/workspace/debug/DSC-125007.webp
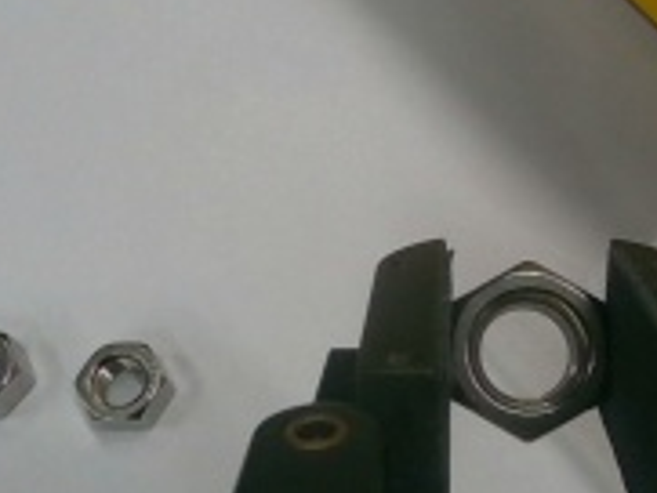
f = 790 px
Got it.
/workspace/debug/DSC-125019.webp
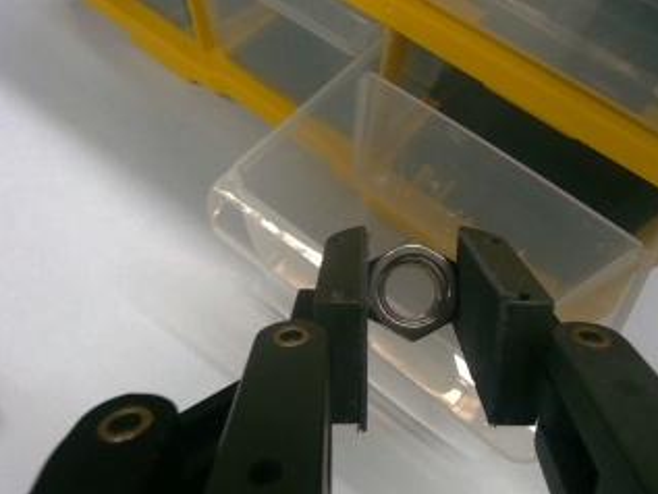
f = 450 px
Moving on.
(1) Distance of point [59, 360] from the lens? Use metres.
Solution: 0.215 m
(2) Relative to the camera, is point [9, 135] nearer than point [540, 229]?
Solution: no
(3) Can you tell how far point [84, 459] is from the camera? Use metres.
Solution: 0.055 m
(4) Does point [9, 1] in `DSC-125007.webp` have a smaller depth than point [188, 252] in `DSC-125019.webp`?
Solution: no
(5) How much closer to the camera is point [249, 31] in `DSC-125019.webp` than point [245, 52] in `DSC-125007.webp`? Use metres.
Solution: 0.038 m
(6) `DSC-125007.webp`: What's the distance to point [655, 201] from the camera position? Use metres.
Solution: 0.238 m
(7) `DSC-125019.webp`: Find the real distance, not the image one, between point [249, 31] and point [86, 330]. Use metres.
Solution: 0.166 m
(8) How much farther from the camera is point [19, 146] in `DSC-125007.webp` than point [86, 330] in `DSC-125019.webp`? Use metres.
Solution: 0.040 m
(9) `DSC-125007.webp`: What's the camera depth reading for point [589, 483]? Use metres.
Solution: 0.203 m
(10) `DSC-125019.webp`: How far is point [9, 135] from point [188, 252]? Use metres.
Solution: 0.129 m
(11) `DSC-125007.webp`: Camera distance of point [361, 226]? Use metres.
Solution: 0.242 m
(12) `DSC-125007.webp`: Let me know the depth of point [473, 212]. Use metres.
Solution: 0.241 m
